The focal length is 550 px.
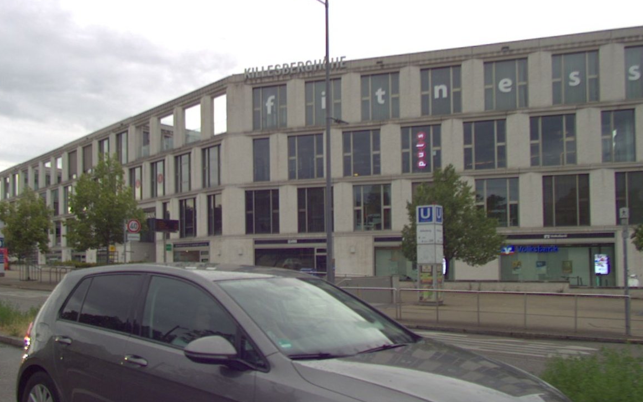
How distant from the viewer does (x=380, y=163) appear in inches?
1630

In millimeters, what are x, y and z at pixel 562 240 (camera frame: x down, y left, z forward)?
(2591, -15588, 38475)

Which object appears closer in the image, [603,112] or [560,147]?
[603,112]

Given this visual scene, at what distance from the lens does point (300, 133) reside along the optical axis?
42.6m

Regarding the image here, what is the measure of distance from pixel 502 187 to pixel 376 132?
9.57m

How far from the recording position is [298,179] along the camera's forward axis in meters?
42.6

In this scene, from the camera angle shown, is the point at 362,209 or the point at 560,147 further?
the point at 560,147

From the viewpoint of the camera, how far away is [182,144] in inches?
1898

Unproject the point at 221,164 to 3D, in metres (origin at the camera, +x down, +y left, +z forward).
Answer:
(-2.83, 8.10, 44.01)

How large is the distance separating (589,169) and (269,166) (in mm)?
22956

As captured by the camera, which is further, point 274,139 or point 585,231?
point 274,139

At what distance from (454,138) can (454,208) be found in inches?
394

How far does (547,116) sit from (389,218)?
13.6 metres

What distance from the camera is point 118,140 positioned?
57105 mm

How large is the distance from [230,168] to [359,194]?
10168 millimetres

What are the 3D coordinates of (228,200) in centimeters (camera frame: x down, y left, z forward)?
(-3, 739, 4298)

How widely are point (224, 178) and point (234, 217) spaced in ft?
10.5

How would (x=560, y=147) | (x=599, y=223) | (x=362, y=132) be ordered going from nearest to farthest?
(x=599, y=223) < (x=362, y=132) < (x=560, y=147)

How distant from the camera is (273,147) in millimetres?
42787

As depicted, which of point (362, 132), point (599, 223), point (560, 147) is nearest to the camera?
point (599, 223)

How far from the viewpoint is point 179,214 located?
158 ft

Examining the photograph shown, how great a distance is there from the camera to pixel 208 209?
45403 mm

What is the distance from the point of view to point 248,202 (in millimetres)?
44980
